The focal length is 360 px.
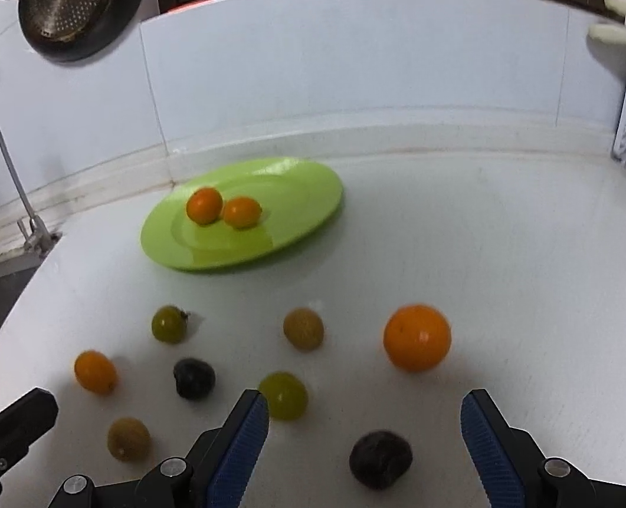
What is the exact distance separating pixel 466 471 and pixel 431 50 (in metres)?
0.471

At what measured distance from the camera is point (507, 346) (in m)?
0.208

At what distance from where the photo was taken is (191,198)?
0.371 meters

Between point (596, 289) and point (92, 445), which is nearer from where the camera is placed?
point (92, 445)

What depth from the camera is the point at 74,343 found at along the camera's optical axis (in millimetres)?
270

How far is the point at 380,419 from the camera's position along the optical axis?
0.606ft

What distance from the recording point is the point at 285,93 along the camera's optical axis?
1.480ft

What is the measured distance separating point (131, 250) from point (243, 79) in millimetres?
256

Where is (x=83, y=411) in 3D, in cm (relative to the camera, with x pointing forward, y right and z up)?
(21.2, -17.5, -10.8)

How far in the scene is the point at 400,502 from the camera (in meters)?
0.144

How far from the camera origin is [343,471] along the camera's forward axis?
16.3 cm

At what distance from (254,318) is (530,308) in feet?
0.677

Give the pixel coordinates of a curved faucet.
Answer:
[9, 165]

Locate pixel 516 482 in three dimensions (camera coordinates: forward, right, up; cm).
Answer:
(5.8, 4.3, -4.9)

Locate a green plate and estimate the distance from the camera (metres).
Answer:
(300, 185), 0.410 metres

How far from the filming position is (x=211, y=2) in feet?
1.215

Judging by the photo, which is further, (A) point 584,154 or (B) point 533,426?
(A) point 584,154

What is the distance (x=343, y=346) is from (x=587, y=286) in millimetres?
211

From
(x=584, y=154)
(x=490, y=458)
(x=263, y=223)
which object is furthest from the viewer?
(x=584, y=154)
